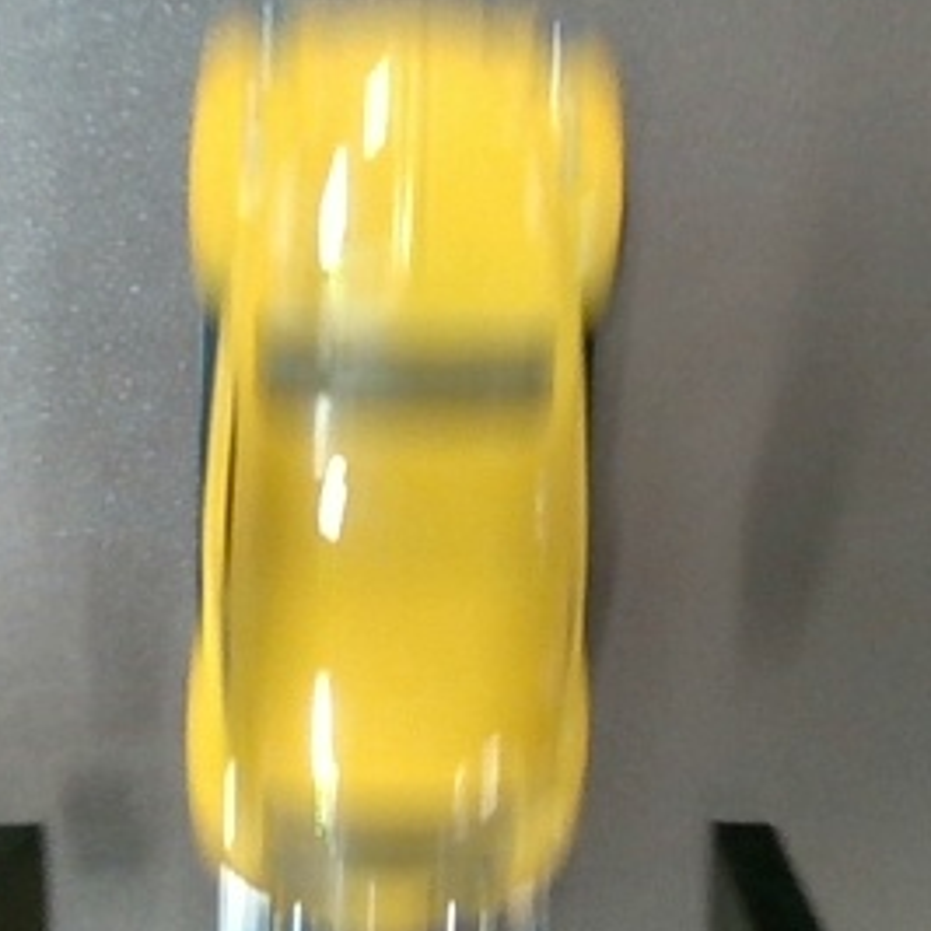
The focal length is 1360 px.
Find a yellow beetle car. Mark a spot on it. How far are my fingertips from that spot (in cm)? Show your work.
Where the fingertips would meet: at (380, 871), depth ≈ 16.4 cm
Yellow beetle car: at (404, 152), depth ≈ 12.7 cm
Ahead = object depth - fingertip depth = 12.7 - 16.4 = -3.7 cm
Right of the fingertips ≈ 0.5 cm
Down from the fingertips ≈ -8.2 cm
Distance = √(ahead² + right² + down²) = √((-3.7)² + 0.5² + (-8.2)²) = 9.0 cm
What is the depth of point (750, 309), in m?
0.16
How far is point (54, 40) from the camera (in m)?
0.15
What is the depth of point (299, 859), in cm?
13.4
